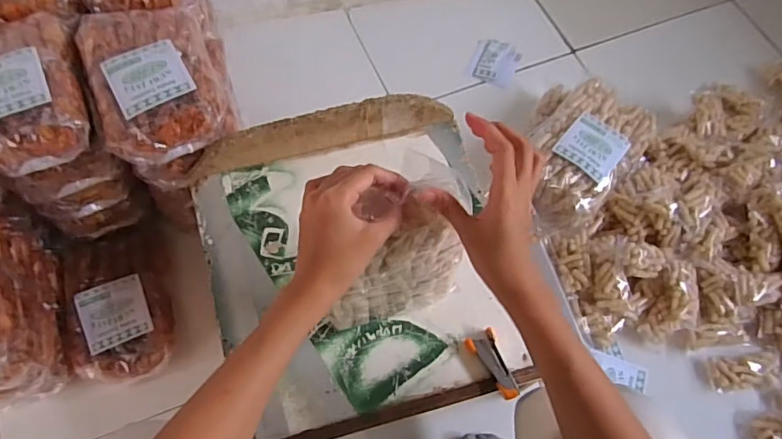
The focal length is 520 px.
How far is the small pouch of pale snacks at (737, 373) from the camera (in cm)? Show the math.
Opposite edges: (698, 375), (779, 365)
True size ≈ 12.8 cm
Size in pixels = √((779 - 698)² + (375 - 365)²) = 82 px
Distance = focal length · true size / size in pixels = 520 · 12.8 / 82 = 81.2 cm
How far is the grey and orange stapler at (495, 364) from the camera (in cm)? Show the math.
Opposite edges: (476, 332), (508, 400)
True size ≈ 9.4 cm
Size in pixels = √((508 - 476)² + (400 - 332)²) = 75 px
Distance = focal length · true size / size in pixels = 520 · 9.4 / 75 = 65.2 cm
